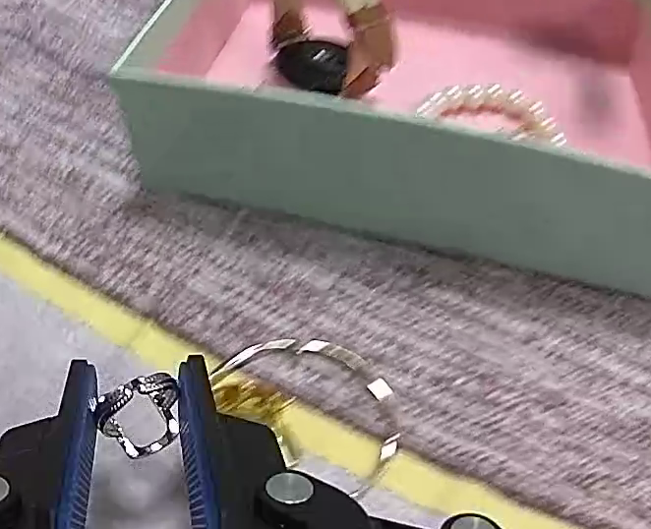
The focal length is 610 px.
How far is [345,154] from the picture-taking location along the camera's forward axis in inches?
6.59

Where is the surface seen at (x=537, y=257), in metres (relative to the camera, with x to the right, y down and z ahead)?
(0.067, -0.001, 0.181)

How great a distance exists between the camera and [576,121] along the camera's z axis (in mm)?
236

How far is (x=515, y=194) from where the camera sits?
0.164m

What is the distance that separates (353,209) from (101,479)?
0.344 feet

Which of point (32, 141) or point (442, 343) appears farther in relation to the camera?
point (32, 141)

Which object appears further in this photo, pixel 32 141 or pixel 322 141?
pixel 32 141

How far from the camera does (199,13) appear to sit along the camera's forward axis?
21.5 cm

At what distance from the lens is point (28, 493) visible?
0.245 ft

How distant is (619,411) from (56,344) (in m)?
0.164

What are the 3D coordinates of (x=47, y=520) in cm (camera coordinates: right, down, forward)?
(-3.5, 3.6, 7.1)

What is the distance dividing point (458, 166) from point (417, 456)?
0.248ft

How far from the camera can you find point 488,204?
169 mm

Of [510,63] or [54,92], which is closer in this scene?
[54,92]

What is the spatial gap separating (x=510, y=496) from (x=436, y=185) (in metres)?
0.086

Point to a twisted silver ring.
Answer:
(143, 429)

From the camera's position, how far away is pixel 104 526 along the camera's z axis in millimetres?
127

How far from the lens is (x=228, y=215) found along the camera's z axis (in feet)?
0.634
